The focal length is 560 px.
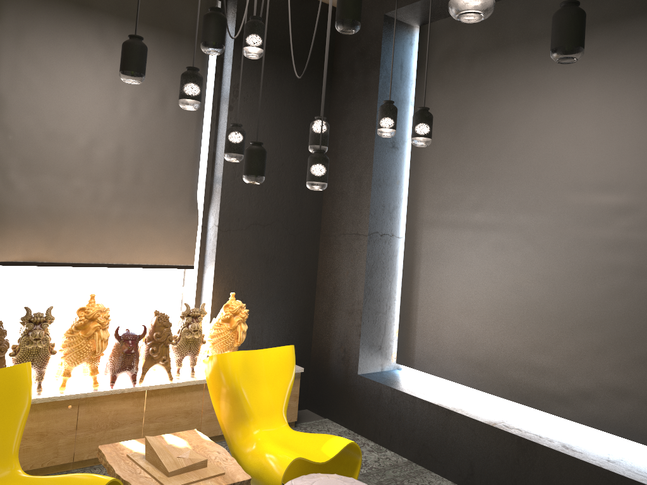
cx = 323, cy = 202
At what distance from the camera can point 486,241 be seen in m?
4.45

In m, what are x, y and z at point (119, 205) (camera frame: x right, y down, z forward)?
(-1.63, 0.03, 4.47)

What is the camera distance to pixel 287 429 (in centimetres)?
371

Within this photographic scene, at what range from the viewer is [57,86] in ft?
13.7

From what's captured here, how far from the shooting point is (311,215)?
5.38 m

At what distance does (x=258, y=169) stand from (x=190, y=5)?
2.47 meters

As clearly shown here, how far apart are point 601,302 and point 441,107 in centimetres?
211

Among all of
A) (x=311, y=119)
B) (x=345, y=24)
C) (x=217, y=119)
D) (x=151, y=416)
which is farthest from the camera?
(x=345, y=24)

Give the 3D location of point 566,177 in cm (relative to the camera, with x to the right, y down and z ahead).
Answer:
(172, -18, 397)

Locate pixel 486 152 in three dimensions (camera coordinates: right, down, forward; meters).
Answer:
(1.32, -0.40, 4.53)

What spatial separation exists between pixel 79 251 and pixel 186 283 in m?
1.05

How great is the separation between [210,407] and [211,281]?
3.35ft

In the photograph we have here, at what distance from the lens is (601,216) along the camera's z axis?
3.75 m

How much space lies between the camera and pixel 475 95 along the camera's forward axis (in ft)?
15.3

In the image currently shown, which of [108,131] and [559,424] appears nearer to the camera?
[559,424]

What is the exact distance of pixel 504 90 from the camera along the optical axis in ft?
14.6

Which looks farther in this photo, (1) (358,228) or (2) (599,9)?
(1) (358,228)

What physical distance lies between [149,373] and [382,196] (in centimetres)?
243

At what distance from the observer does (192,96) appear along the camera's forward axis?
3062 millimetres

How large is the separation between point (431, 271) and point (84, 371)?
2.86m

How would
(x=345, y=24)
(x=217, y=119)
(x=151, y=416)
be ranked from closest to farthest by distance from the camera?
(x=151, y=416)
(x=217, y=119)
(x=345, y=24)

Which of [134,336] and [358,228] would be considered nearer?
[134,336]

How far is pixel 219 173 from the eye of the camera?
484cm
